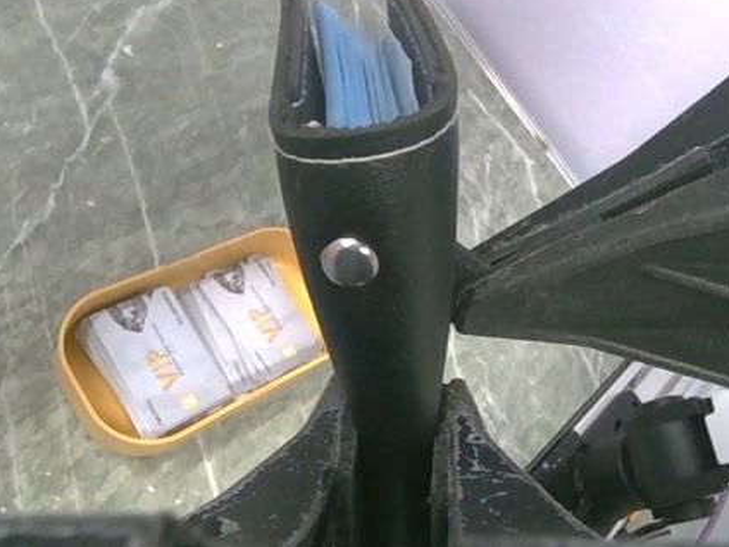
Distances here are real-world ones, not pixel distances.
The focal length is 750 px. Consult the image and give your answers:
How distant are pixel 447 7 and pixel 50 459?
2.024 ft

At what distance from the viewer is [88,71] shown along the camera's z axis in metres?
0.577

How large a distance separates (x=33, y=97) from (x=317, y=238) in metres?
0.526

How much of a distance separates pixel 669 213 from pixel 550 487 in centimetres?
51.0

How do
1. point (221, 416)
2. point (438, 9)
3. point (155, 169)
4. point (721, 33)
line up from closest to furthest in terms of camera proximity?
1. point (221, 416)
2. point (155, 169)
3. point (721, 33)
4. point (438, 9)

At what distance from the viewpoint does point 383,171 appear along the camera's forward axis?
81 mm

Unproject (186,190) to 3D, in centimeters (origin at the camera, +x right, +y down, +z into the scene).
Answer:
(-12.9, -6.1, 56.9)

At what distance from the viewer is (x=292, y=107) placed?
88mm

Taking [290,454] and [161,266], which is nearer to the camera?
[290,454]

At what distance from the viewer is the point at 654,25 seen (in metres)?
0.701

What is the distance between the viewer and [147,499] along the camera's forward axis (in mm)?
465

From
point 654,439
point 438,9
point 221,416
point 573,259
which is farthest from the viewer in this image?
point 438,9

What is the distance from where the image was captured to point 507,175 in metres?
0.735

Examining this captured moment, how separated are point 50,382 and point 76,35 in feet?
0.890

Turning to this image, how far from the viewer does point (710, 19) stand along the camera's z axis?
661mm

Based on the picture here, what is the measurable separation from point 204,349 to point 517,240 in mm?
388

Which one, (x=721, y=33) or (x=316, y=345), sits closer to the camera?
(x=316, y=345)

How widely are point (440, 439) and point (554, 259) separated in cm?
4.3

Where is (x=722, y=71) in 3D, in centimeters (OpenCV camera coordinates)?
(33.8, -19.0, 67.2)

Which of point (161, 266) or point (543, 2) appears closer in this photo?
point (161, 266)

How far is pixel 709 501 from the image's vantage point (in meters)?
0.481

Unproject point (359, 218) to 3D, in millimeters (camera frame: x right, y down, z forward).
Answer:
(0, -6, 84)

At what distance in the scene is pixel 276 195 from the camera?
1.975 ft
